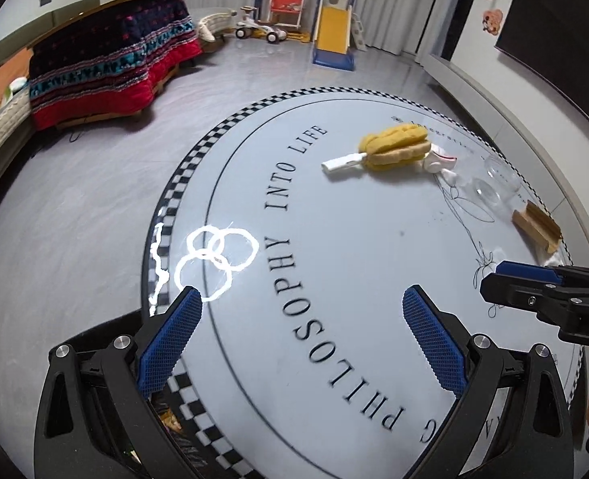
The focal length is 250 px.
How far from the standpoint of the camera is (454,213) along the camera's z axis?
303 mm

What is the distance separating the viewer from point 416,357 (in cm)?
19.1

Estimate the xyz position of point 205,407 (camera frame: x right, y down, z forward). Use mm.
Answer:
(-69, 130, 151)

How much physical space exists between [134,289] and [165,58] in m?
1.34

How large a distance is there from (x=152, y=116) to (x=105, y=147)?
0.31 metres

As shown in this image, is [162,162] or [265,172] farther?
[162,162]

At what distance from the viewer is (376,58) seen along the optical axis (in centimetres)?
230.7

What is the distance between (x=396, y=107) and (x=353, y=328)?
49.1 centimetres

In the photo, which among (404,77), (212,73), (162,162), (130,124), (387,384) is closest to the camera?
(387,384)

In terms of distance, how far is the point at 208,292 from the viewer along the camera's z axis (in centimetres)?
20.3

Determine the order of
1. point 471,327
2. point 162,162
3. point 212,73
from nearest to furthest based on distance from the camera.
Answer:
point 471,327 → point 162,162 → point 212,73

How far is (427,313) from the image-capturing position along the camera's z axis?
0.280 ft

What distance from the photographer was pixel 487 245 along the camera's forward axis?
279mm

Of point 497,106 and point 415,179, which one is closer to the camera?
point 415,179

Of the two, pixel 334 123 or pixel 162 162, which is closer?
pixel 334 123

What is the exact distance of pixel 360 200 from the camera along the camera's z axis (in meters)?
0.29

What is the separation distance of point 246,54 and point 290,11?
3.575ft

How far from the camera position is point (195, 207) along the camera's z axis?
0.25 m

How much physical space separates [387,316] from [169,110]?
1.38 m

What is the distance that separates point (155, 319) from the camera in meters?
0.08

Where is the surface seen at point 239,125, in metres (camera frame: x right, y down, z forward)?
(-0.084, -0.171, 0.341)

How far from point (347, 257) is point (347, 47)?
102.84 inches

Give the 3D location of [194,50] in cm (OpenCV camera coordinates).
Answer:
(-70.6, -126.9, 123.3)
